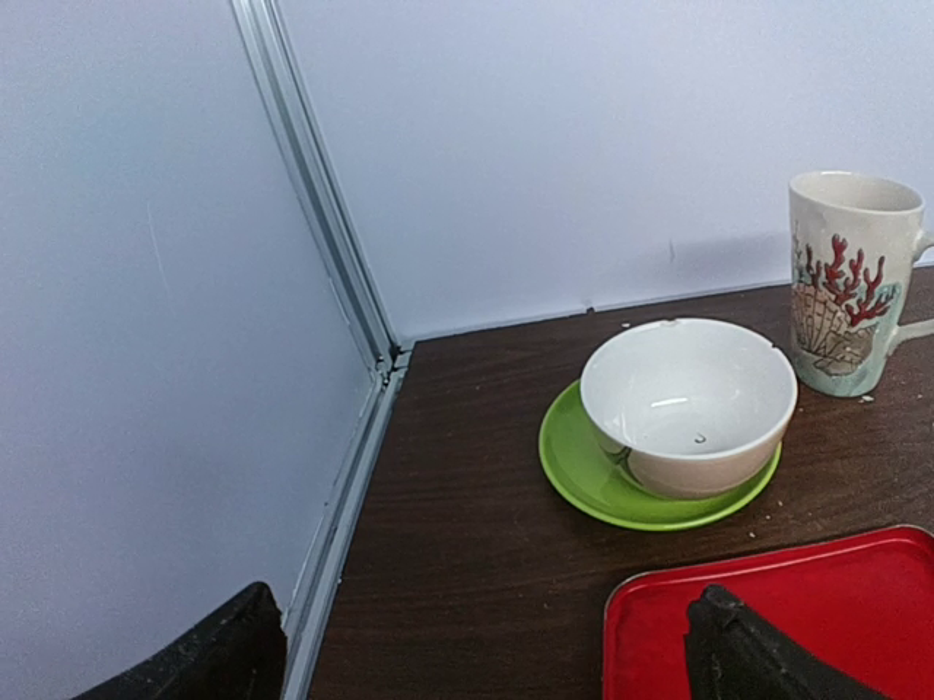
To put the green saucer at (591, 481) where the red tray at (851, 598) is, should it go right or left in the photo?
right
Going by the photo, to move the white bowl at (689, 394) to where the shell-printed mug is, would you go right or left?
right
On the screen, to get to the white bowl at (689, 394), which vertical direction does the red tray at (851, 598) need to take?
up
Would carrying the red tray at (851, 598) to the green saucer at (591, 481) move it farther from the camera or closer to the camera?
farther
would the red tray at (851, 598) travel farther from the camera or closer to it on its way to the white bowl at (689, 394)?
farther
